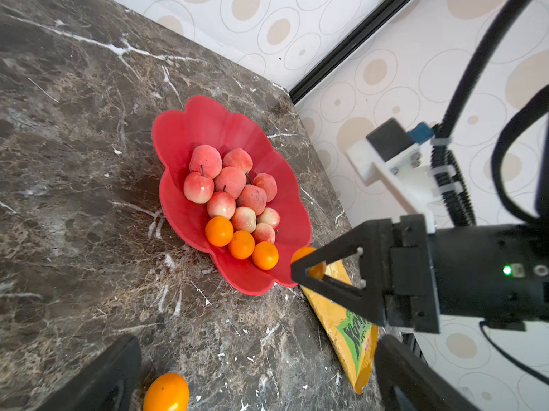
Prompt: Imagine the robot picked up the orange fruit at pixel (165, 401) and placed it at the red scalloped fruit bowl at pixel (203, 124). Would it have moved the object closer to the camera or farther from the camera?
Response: farther

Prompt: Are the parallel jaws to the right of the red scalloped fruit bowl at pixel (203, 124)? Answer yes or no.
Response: Yes.

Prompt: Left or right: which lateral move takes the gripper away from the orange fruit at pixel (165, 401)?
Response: right

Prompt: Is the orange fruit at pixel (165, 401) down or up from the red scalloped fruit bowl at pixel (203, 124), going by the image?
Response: down

